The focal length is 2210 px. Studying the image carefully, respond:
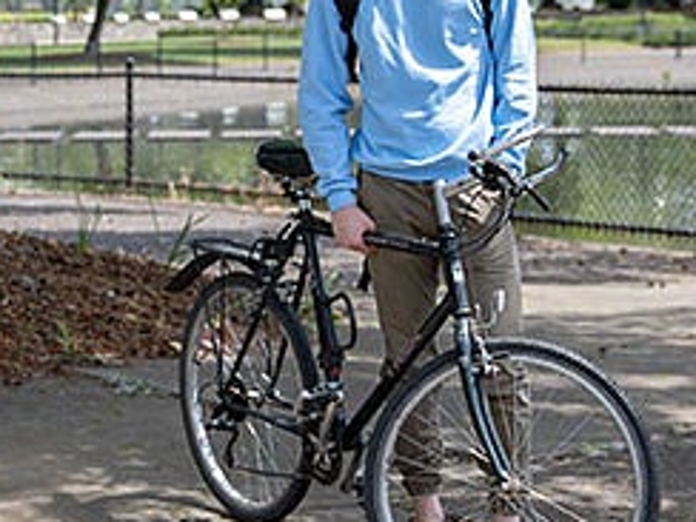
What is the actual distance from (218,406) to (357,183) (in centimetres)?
106

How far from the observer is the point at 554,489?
22.8ft

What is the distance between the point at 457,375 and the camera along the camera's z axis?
5.76 m

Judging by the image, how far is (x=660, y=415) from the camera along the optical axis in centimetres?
879

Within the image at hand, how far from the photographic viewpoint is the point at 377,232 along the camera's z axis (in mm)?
5918

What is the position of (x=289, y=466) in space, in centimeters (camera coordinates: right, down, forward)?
(-18, 61, 661)

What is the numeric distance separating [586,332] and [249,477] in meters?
4.57

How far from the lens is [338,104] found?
5988mm

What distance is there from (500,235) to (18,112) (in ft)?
99.4

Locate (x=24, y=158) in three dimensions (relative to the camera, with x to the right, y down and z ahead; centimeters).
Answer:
(-369, -117, 2496)

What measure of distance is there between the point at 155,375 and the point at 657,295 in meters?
4.32

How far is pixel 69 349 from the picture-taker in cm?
941

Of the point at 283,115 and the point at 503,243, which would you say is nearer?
the point at 503,243

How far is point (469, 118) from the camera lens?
5.92m

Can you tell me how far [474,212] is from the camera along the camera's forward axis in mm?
5930

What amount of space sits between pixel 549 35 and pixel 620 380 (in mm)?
66658

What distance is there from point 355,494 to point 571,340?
12.3ft

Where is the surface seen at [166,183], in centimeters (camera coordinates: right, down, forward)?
(-159, -68, 1928)

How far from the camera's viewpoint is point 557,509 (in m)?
6.34
